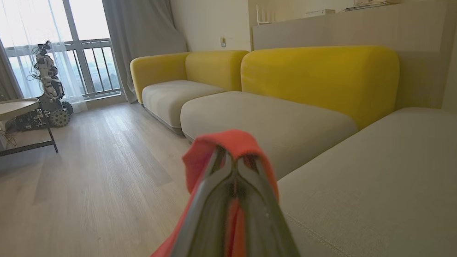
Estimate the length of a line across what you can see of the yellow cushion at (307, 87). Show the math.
True size ≈ 114.1 cm
Endpoints: (242, 87), (397, 87)
Size in the image = 397 - 242 = 155 px
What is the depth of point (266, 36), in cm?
208.0
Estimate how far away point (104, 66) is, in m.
3.51
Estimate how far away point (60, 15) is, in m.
3.08
